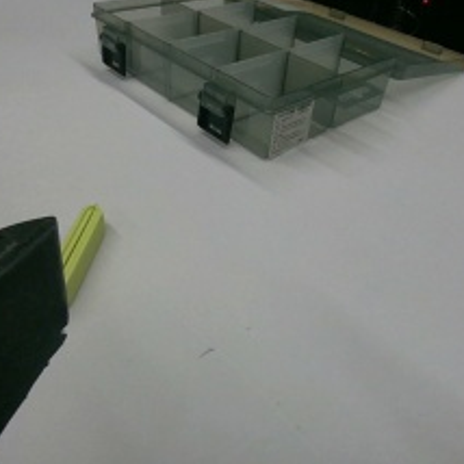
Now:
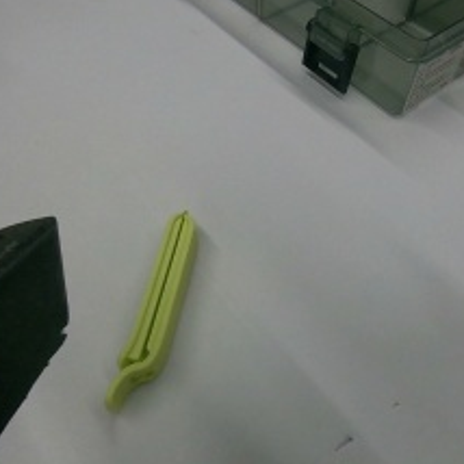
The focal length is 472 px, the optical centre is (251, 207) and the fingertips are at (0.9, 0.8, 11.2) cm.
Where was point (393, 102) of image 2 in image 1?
[263, 149]
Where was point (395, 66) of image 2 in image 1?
[261, 121]
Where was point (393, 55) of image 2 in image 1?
[255, 109]
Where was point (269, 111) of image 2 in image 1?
[169, 154]
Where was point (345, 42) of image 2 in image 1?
[224, 104]
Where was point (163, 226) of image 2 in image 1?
[76, 217]
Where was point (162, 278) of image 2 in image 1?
[71, 246]
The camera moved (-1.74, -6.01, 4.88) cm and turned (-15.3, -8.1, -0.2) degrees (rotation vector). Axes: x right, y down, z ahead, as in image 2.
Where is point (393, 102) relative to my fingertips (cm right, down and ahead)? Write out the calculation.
Same point in image 1: (263, 149)
Lens distortion: small
With the camera's turn undone = (263, 149) rotated by (15.3, 8.1, 0.2) degrees = (335, 11)
Shift in y = 11 − 102 = -91 px
Pixels from centre = 11 − 207 = -196 px
Depth = (focal length × move down − pixels from centre × move ahead) / shift = (472 × (-6.01) − (-196) × 4.88) / (-91) = (-2836.72 − (-956.48)) / (-91) = -1880.24 / (-91) = 20.7 cm
Right of the camera = (x − centre x) × depth / focal length = (393 − 251) × 20.7 / 472 = 6.2 cm
Down from the camera = (y − centre y) × depth / focal length = (102 − 207) × 20.7 / 472 = -4.6 cm
Offset = (right, down, depth) − fingertips = (6.2, -4.6, 20.7) − (0.9, 0.8, 11.2) = (5.3, -5.4, 9.5) cm
Between the fingers? no
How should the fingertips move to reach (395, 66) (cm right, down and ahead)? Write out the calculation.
Same point in image 1: (261, 121)
Lens distortion: small
With the camera's turn undone = (261, 121) rotated by (15.3, 8.1, 0.2) degrees = (333, -22)
Shift in y = -22 − 66 = -88 px
Pixels from centre = -22 − 207 = -229 px
Depth = (focal length × move down − pixels from centre × move ahead) / shift = (472 × (-6.01) − (-229) × 4.88) / (-88) = (-2836.72 − (-1117.52)) / (-88) = -1719.2 / (-88) = 19.5 cm
Right of the camera = (x − centre x) × depth / focal length = (395 − 251) × 19.5 / 472 = 5.9 cm
Down from the camera = (y − centre y) × depth / focal length = (66 − 207) × 19.5 / 472 = -5.8 cm
Offset = (right, down, depth) − fingertips = (5.9, -5.8, 19.5) − (0.9, 0.8, 11.2) = (5.0, -6.6, 8.3) cm
Between the fingers? no
